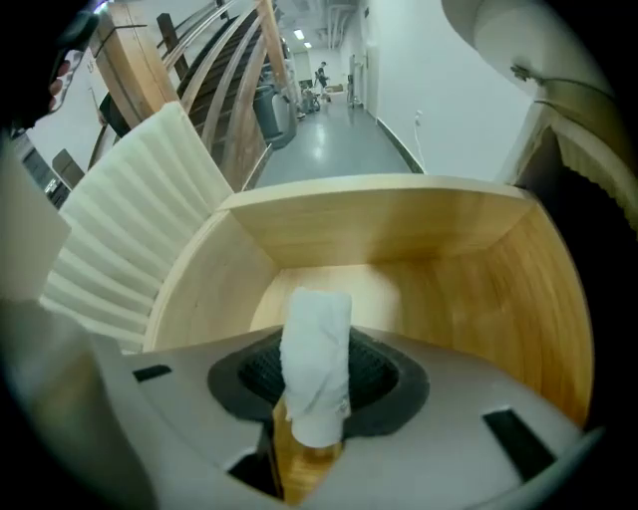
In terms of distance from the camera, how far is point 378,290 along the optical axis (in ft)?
0.471

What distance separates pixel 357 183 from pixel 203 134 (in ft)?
3.610

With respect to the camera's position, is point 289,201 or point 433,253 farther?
point 433,253

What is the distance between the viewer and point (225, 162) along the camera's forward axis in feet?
2.630

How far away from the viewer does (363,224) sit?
0.110 metres

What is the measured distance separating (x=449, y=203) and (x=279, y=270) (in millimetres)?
177

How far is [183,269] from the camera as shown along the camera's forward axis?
3.11 inches

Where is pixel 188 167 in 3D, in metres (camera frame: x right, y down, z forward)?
(-0.087, -0.057, 0.073)

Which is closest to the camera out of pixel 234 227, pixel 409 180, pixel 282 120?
pixel 409 180

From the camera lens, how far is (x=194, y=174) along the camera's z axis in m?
0.079

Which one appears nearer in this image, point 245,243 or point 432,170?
point 245,243

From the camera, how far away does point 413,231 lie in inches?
4.44

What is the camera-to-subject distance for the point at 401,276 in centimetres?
14.5

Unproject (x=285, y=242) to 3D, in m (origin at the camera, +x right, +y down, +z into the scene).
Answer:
(-0.031, -0.010, 0.134)

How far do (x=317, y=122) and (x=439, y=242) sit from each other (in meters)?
2.761

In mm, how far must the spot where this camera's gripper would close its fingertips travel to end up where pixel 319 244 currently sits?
68

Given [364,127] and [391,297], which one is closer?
[391,297]

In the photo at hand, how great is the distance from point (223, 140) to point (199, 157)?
1.111 m

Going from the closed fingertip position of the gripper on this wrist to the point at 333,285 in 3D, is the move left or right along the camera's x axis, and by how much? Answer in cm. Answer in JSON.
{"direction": "right", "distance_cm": 2.1}

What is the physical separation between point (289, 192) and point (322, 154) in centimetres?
156.4

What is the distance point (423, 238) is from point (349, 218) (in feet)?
0.240

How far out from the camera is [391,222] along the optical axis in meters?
0.106

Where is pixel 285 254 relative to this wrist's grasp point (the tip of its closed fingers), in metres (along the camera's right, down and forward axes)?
(-0.028, -0.052, 0.046)

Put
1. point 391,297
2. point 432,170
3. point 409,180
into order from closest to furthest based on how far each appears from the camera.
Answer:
point 409,180 → point 391,297 → point 432,170

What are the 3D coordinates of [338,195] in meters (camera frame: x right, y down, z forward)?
(0.011, -0.035, 0.088)

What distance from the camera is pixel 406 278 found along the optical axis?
0.471 ft

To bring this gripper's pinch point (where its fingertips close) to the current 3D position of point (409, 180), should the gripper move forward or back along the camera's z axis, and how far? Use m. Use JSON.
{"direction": "back", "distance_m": 0.025}
